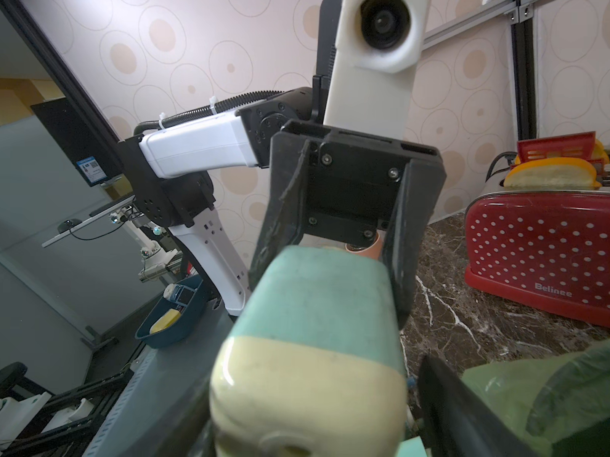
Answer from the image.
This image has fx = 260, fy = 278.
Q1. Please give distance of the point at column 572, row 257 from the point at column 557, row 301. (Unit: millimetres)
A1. Roughly 81 mm.

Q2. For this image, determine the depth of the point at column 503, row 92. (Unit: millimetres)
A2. It's 625 mm away.

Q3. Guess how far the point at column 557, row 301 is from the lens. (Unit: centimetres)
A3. About 35.6 cm from the camera.

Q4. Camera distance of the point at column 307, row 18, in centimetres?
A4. 58.6 cm or so.

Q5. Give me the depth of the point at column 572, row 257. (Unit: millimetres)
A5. 315 mm.

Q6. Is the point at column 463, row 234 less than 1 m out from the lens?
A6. Yes.

